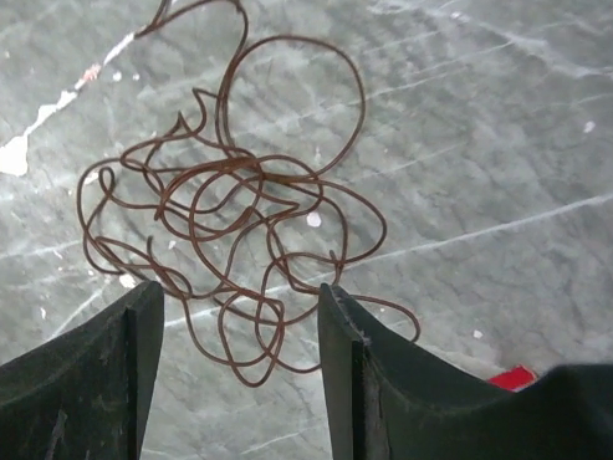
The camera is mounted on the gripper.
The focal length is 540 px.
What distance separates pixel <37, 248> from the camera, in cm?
25.2 cm
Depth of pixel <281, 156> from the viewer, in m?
0.249 m
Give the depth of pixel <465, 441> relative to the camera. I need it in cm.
4.9 cm
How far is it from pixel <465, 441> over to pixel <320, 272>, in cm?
21.2 cm
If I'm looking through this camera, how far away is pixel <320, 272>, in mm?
260 mm
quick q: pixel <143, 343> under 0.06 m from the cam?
no
